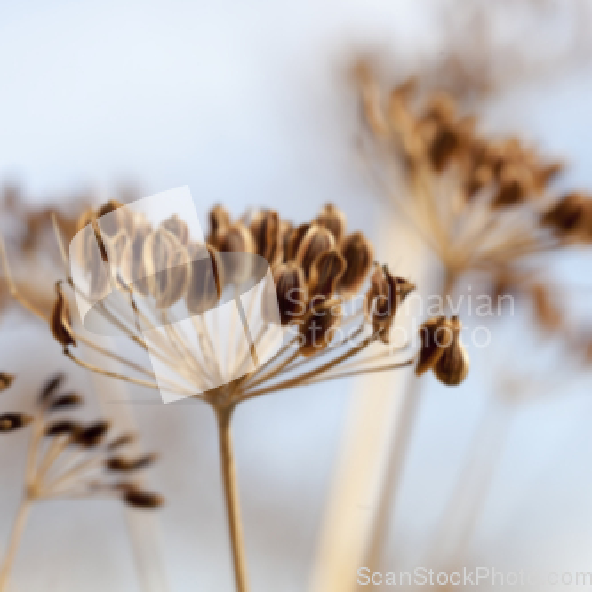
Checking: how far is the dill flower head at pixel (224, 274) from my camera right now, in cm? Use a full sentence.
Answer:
The dill flower head at pixel (224, 274) lies at roughly 8.5 centimeters from the camera.
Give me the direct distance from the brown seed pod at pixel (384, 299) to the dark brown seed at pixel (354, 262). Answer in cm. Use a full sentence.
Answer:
The brown seed pod at pixel (384, 299) and the dark brown seed at pixel (354, 262) are 0.4 centimeters apart.
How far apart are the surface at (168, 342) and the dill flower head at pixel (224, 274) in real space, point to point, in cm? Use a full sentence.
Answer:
The real-world distance between the surface at (168, 342) and the dill flower head at pixel (224, 274) is approximately 0.6 centimeters.
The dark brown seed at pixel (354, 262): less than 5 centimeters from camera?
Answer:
no
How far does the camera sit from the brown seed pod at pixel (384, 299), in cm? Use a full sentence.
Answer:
The distance between the lens and the brown seed pod at pixel (384, 299) is 8.2 centimeters.
